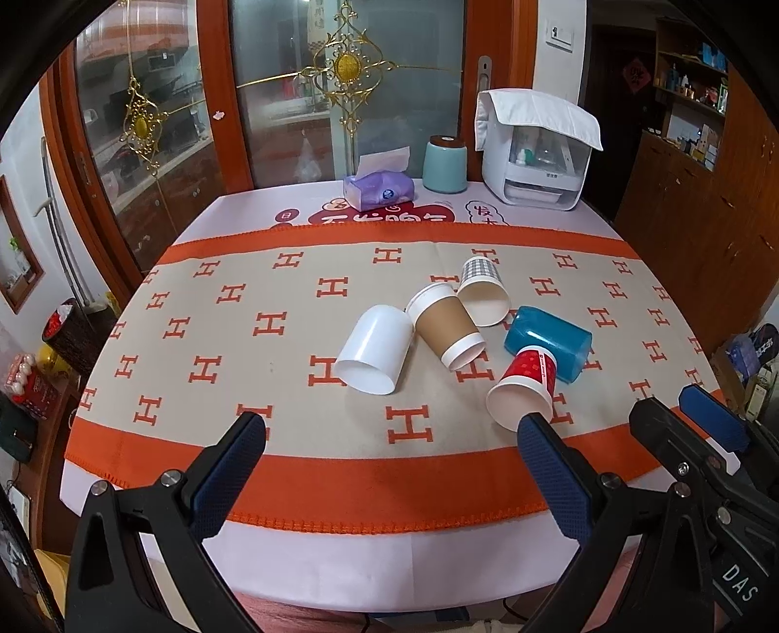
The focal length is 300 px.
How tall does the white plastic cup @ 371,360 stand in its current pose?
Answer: about 5.4cm
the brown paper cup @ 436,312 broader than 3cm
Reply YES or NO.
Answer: YES
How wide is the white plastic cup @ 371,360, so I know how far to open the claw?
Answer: about 6.5cm
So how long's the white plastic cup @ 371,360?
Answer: about 10.3cm
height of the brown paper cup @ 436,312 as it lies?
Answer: about 6.9cm
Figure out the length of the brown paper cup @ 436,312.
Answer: about 10.2cm
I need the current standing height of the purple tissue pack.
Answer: about 6.7cm
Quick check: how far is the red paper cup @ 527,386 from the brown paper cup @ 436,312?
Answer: about 12.8cm
